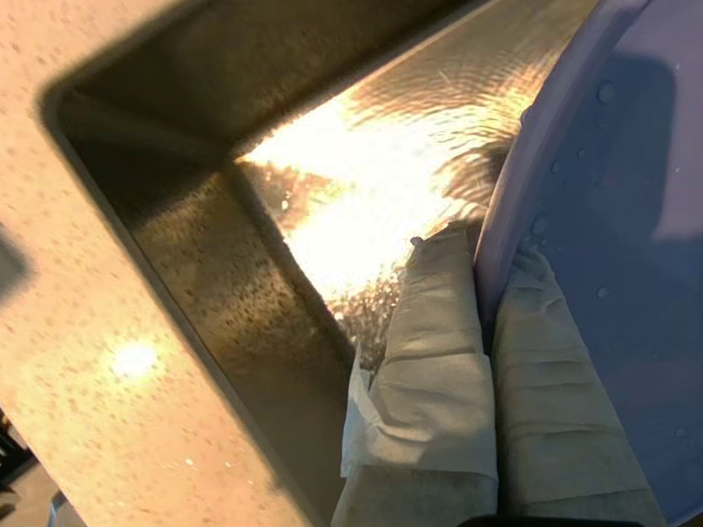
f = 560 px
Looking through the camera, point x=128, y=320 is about 28.8 cm away.
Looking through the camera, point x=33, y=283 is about 29.2 cm away.
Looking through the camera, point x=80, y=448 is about 29.6 cm away.
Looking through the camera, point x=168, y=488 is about 29.3 cm away.
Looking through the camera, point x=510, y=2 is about 48.0 cm away.
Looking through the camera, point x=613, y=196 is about 14.1 cm away.
